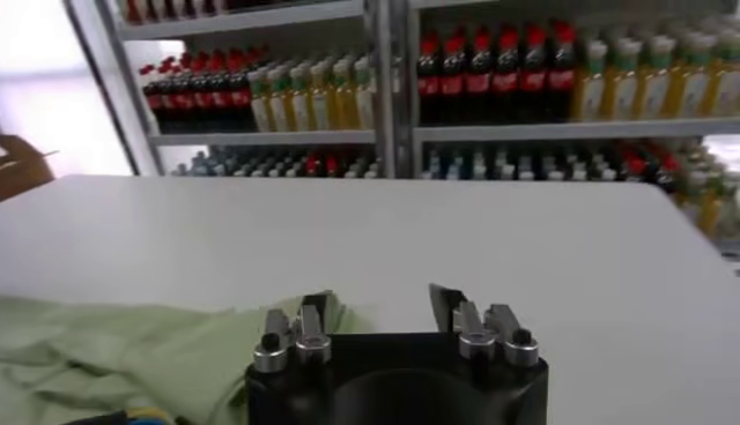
The estimated distance from the point at column 111, row 213 to the shirt seen at column 127, row 351 is 15.9 inches.
Looking at the point at column 111, row 213 and the shirt seen at column 127, row 351, the camera sits closer to the shirt seen at column 127, row 351.
Relative to the camera, the point at column 258, row 69 sits at a depth of 48.9 inches.
